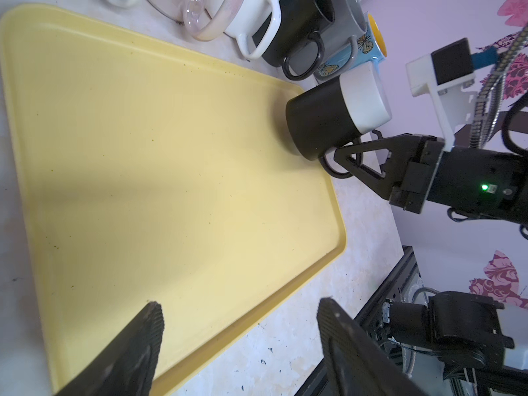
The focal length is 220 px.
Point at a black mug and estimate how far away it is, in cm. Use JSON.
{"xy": [307, 15], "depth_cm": 29.1}
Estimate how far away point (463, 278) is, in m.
0.57
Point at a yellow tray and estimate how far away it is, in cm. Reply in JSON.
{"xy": [177, 211], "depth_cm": 19.9}
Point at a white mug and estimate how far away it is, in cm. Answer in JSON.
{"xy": [241, 26], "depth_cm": 28.6}
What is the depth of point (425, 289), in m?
0.57
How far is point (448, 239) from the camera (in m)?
0.58
